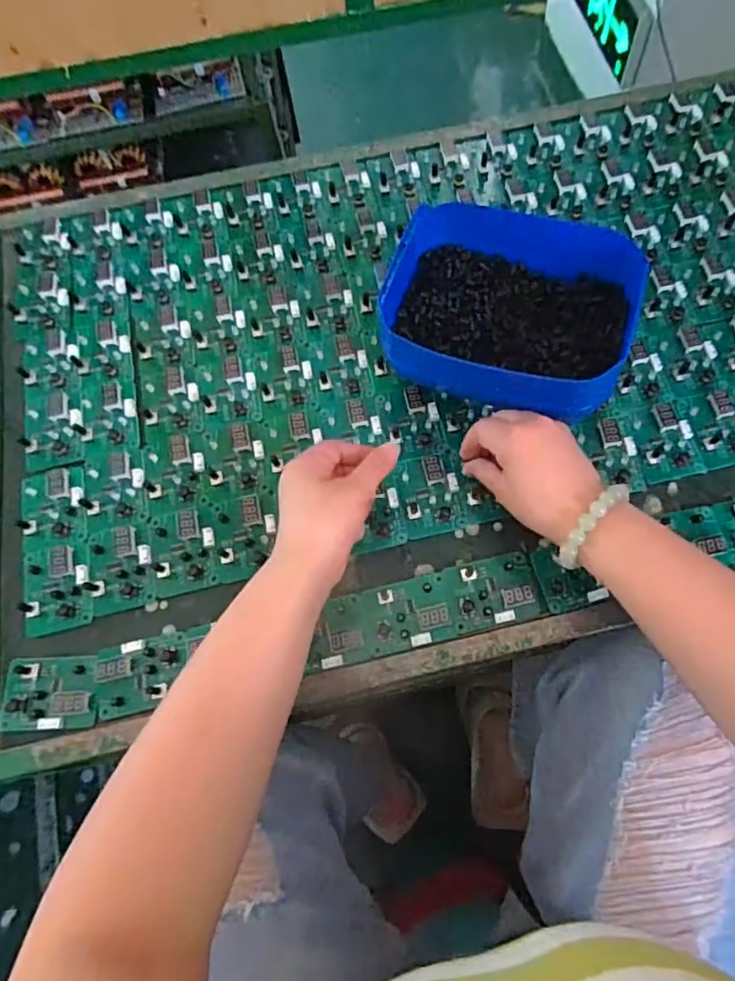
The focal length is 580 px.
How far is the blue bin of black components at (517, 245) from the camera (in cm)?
49.3
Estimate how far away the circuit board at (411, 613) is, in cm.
44.4
